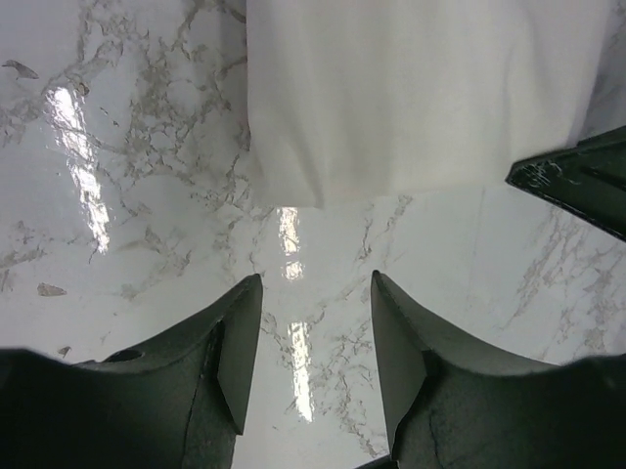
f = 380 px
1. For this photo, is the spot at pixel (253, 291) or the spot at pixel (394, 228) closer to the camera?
the spot at pixel (253, 291)
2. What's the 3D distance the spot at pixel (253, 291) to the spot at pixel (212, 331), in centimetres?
approx. 4 centimetres
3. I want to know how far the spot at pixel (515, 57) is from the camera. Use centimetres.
approx. 18 centimetres
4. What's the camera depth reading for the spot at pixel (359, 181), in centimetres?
approx. 18 centimetres
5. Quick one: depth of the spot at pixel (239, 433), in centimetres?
approx. 11 centimetres
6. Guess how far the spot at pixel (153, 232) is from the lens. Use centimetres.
approx. 17 centimetres
